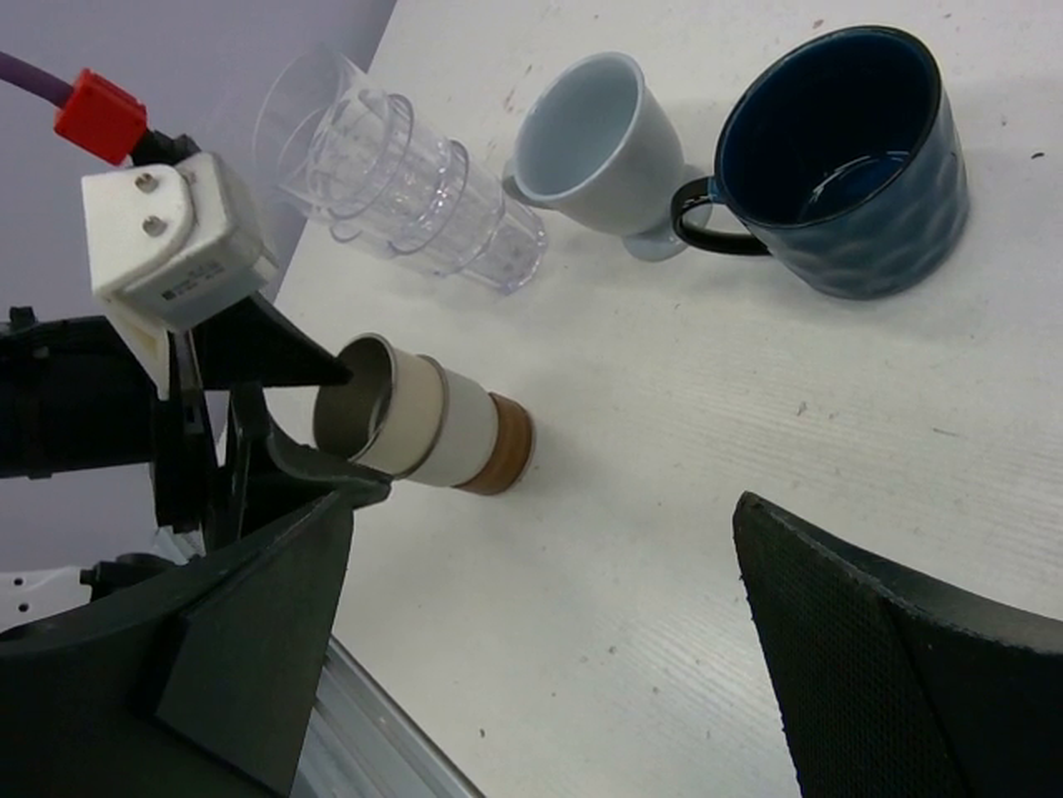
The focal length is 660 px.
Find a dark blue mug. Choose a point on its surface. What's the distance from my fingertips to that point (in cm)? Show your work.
Where the fingertips would meet: at (538, 488), depth ~ 14.9 cm
Dark blue mug: at (839, 158), depth ~ 32.0 cm
Ahead = object depth - fingertip depth = 32.0 - 14.9 = 17.1 cm
Right of the fingertips ~ 14.7 cm
Down from the fingertips ~ -14.2 cm
Straight-line distance = sqrt(ahead**2 + right**2 + down**2) = sqrt(17.1**2 + 14.7**2 + (-14.2)**2) = 26.6 cm
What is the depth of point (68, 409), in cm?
22.9
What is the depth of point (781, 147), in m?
0.306
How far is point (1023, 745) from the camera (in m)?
0.060
